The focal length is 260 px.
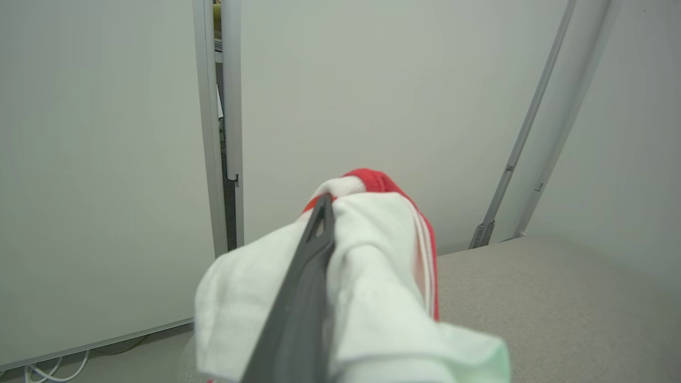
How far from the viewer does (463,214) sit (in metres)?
1.079

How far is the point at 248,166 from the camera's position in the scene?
1.968ft

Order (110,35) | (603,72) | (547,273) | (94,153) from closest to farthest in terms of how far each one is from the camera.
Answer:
(110,35), (94,153), (547,273), (603,72)

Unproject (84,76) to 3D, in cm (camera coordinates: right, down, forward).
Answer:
(-42.0, -18.7, 40.5)

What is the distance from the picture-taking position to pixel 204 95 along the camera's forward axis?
1.649ft

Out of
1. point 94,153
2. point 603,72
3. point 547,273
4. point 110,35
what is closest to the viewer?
point 110,35

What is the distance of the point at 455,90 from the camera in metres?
0.753

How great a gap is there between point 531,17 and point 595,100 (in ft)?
1.131

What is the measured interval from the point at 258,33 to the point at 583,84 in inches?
40.87

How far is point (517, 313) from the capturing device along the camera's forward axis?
0.484 m

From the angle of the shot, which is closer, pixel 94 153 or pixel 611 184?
pixel 94 153

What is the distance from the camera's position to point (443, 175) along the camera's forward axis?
90.4cm

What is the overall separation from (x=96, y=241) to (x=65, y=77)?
1.055 ft

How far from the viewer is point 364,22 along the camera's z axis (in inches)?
21.87

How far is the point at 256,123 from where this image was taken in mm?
562

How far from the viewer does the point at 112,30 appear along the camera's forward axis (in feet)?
1.300

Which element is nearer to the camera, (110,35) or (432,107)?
(110,35)

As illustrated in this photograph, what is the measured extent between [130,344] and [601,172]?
4.962ft

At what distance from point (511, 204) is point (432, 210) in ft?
1.564

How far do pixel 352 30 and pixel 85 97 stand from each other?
51.3cm

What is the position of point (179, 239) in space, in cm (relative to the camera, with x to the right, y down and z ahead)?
(-37.4, 11.7, 60.2)

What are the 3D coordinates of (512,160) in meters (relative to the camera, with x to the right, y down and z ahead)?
(0.694, -0.116, 1.023)

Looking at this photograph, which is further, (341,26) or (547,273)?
(547,273)
